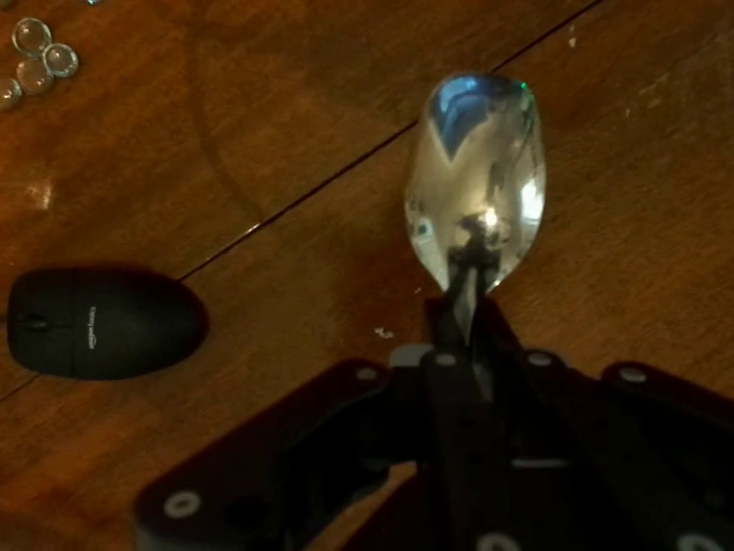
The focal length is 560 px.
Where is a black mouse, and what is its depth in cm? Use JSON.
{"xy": [107, 324], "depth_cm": 29.2}
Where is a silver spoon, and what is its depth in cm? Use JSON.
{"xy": [476, 176], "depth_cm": 15.5}
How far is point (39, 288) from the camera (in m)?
0.301
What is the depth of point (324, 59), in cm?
31.8
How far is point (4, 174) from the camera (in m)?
0.322
